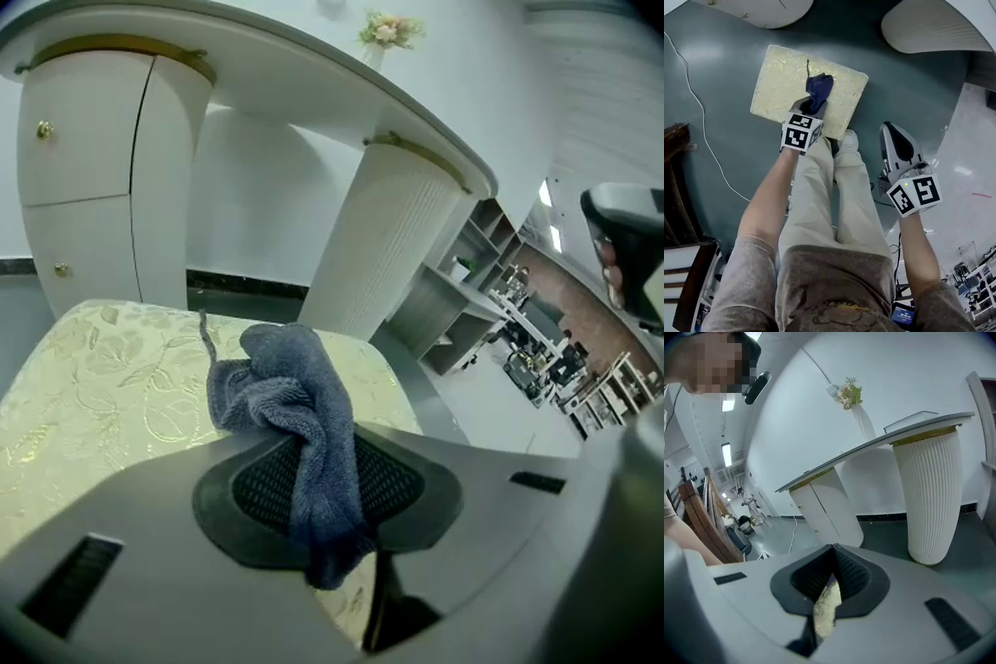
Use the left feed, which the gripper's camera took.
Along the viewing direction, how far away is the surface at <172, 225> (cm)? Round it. 31
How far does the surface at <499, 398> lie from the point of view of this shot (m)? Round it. 1.79
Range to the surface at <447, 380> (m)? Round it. 1.58
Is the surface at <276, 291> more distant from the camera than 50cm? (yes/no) yes
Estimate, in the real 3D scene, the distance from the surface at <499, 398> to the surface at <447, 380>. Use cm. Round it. 98
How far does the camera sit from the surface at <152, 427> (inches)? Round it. 3
